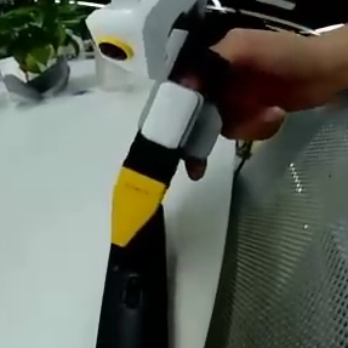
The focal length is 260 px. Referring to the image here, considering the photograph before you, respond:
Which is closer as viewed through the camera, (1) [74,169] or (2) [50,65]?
(1) [74,169]

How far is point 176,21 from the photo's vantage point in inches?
4.89

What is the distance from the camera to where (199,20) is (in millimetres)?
124

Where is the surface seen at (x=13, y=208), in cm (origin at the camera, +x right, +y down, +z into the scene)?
(-14.7, 2.6, 20.3)

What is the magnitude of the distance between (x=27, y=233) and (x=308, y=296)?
205mm

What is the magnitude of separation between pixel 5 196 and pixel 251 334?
248mm

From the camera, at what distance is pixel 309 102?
148 mm

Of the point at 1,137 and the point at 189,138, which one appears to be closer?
the point at 189,138

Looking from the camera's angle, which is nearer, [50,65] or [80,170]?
[80,170]

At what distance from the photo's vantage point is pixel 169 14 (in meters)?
0.12

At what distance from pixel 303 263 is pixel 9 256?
20.5 centimetres

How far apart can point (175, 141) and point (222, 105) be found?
0.04 metres

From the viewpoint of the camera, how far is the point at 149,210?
136 mm

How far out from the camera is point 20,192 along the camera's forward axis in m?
0.23

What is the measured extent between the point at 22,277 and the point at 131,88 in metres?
0.56

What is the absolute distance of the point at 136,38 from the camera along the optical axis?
14.5 cm

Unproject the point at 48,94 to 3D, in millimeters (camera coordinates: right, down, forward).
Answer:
(-297, -216, 568)

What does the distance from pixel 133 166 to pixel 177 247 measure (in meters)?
0.08

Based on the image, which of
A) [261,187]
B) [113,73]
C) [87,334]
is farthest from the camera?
[113,73]

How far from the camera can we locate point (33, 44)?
51.9 centimetres

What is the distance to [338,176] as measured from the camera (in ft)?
0.47

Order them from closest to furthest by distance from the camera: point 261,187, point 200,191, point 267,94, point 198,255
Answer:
point 267,94, point 198,255, point 261,187, point 200,191

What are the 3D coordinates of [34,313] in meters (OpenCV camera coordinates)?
(-0.083, 0.081, 0.120)
